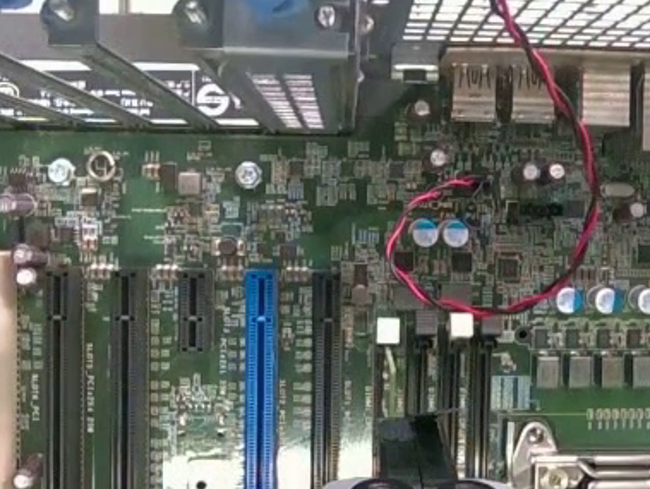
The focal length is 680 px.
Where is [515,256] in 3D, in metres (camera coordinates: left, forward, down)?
(-0.062, 0.214, 0.004)

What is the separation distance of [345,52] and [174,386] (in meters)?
0.146

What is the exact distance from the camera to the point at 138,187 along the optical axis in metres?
0.218

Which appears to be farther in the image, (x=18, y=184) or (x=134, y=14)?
(x=18, y=184)

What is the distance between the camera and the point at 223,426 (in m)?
0.220

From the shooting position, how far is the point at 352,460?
0.716 ft

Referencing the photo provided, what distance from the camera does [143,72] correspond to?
132mm

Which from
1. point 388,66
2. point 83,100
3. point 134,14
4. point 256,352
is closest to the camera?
point 134,14

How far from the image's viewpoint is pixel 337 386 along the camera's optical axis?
0.706 ft

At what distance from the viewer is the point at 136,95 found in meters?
0.156

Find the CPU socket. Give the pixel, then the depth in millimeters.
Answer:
(616, 464), 212 millimeters

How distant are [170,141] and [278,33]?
0.119 meters

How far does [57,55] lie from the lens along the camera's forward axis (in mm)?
124

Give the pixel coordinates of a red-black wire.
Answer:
[587,150]

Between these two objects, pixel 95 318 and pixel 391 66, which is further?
pixel 95 318

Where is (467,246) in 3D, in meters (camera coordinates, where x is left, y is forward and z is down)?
(-0.046, 0.215, 0.001)

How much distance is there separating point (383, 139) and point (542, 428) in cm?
10.6

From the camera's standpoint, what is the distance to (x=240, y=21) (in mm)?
105

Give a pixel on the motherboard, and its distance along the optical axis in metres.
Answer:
[350, 234], 0.216 metres

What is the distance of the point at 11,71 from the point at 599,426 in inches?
7.65
